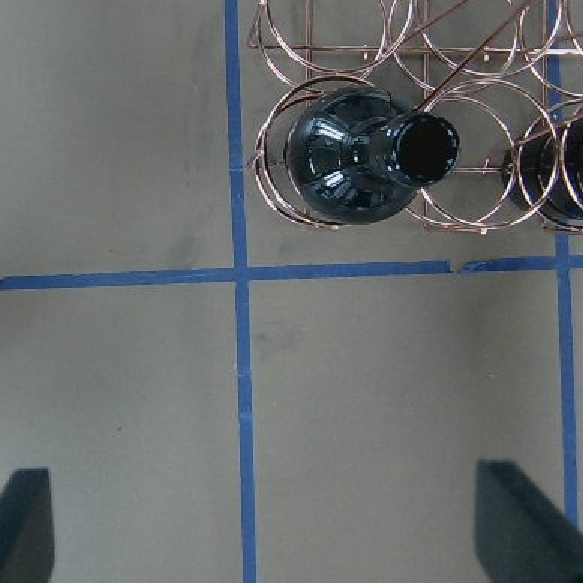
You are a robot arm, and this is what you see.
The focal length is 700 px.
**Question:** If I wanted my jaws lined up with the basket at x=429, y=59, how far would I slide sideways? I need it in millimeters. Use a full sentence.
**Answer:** The lateral offset of the basket at x=429, y=59 from the gripper fingertips is 151 millimetres to the right.

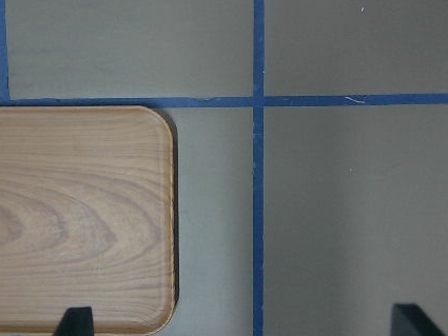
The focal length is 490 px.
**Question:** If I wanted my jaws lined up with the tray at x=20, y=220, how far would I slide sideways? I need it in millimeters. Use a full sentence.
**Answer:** The lateral offset of the tray from the gripper fingertips is 192 millimetres to the left.

